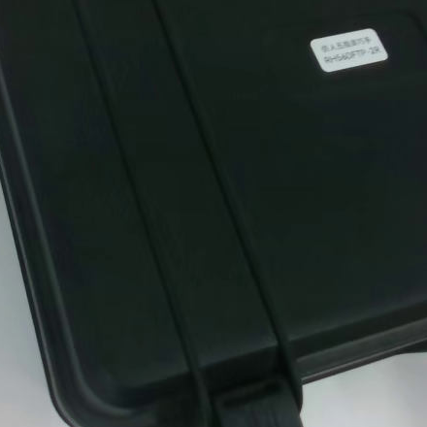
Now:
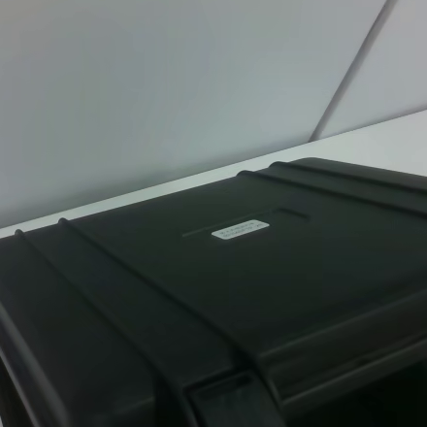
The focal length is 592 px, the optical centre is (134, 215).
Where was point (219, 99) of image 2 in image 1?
out of view
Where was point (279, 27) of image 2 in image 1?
out of view
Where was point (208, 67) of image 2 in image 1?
out of view
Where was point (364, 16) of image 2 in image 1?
out of view
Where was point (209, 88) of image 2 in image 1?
out of view
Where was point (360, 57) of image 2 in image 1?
out of view
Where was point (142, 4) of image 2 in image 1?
out of view
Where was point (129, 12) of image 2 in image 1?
out of view
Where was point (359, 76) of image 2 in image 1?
out of view
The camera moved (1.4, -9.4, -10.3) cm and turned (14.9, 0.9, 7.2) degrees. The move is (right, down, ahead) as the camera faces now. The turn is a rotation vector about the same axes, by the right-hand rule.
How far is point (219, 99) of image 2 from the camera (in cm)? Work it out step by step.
In image 1: out of view, so can't triangulate
Depth ≈ 59.8 cm
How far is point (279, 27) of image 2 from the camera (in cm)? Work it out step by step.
In image 1: out of view, so can't triangulate
Depth ≈ 55.5 cm
